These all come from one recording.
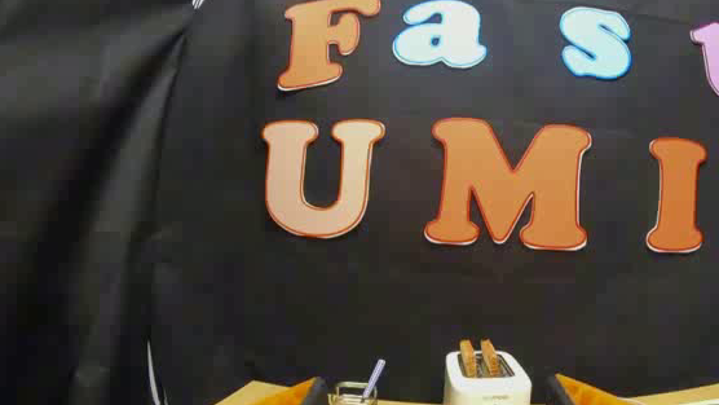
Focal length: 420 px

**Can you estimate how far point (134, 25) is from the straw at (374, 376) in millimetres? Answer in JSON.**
{"value_mm": 1105}

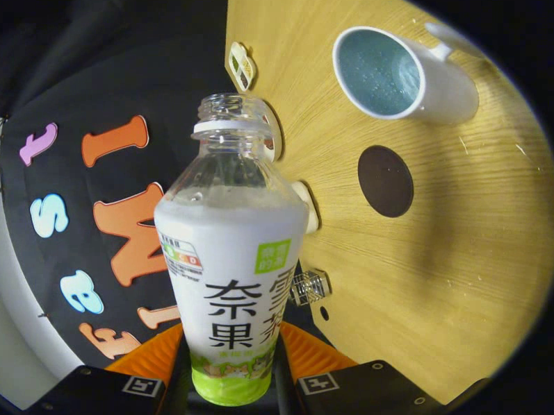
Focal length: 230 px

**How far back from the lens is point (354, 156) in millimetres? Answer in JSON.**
{"value_mm": 296}

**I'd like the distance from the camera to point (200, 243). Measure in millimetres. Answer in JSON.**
{"value_mm": 65}

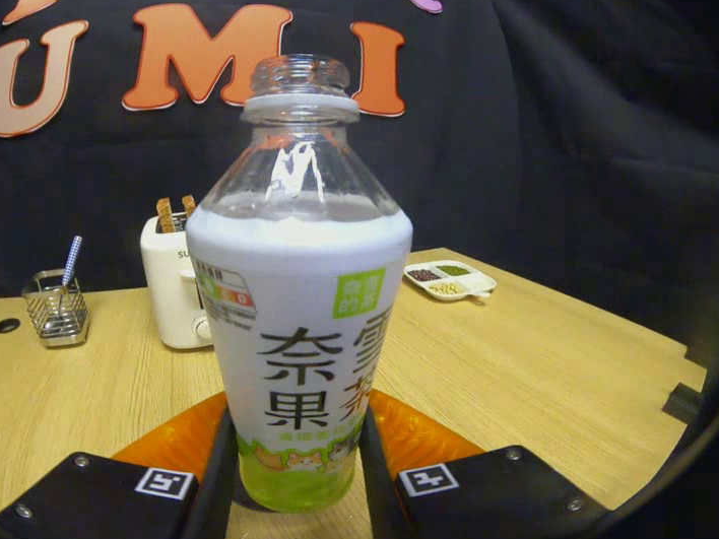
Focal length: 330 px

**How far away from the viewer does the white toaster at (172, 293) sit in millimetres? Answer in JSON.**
{"value_mm": 317}

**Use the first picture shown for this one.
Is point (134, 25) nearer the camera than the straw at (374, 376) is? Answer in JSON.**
{"value": false}

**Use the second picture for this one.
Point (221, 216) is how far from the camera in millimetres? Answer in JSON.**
{"value_mm": 64}

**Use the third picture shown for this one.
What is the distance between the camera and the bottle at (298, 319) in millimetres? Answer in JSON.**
{"value_mm": 72}

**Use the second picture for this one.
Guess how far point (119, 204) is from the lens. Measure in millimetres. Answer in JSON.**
{"value_mm": 635}

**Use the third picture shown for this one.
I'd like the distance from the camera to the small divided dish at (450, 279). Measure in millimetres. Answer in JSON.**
{"value_mm": 597}

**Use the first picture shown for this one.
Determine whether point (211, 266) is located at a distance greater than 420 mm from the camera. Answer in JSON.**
{"value": true}

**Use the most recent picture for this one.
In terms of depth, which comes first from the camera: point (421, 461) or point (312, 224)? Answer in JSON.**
{"value": "point (312, 224)"}

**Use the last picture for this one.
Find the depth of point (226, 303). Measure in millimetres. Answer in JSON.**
{"value_mm": 73}

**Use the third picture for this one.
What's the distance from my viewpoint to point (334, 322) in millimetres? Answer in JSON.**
{"value_mm": 75}

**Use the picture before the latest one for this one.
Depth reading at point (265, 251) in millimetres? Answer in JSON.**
{"value_mm": 70}

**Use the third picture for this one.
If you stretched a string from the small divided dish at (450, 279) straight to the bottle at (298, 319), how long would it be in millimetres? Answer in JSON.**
{"value_mm": 555}

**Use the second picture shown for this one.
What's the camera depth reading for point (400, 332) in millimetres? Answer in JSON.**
{"value_mm": 264}

